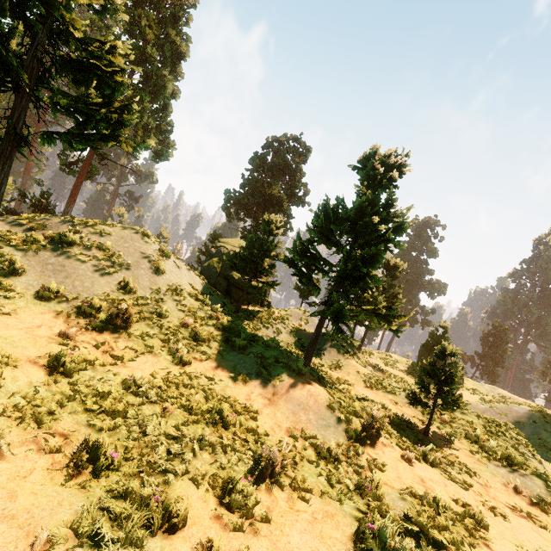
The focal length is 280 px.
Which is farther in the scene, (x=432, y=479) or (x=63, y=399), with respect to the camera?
(x=432, y=479)

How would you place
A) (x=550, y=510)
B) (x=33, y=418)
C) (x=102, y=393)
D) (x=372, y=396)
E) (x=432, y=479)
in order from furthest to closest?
(x=372, y=396) → (x=550, y=510) → (x=432, y=479) → (x=102, y=393) → (x=33, y=418)

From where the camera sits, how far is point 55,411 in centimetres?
486

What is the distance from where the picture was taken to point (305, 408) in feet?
25.9

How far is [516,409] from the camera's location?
2606cm

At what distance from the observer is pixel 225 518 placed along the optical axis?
4.18 metres

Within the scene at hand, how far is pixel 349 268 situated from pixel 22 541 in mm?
10249

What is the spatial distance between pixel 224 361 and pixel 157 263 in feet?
17.8

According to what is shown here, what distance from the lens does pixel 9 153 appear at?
8.14 meters

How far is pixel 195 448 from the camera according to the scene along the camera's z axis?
17.8 feet

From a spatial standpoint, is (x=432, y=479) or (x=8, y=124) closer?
(x=432, y=479)

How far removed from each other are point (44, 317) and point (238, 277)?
36.8 ft

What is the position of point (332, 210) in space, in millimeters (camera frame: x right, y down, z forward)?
(2562, -2909, 12328)

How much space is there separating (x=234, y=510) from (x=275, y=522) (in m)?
0.72

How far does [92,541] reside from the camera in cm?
298

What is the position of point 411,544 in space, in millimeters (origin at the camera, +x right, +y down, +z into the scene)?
(2196, 4330, 4434)

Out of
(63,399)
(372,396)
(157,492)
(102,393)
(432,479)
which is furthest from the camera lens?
(372,396)

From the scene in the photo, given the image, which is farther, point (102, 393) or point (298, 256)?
point (298, 256)

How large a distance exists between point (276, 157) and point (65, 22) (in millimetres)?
32055

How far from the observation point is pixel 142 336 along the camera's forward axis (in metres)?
8.56

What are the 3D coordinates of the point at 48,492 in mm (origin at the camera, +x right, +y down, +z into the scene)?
(-2909, 2777, 3533)

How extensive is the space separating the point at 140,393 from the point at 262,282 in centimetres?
1107

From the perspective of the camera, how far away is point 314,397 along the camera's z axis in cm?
832
